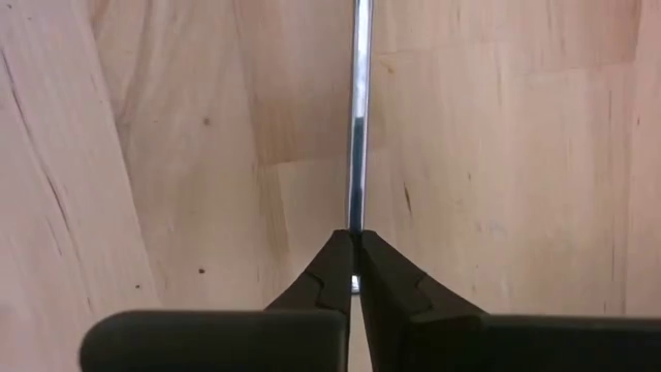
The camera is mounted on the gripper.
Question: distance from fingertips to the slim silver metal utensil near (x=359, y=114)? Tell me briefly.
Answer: Looks like 42 mm.

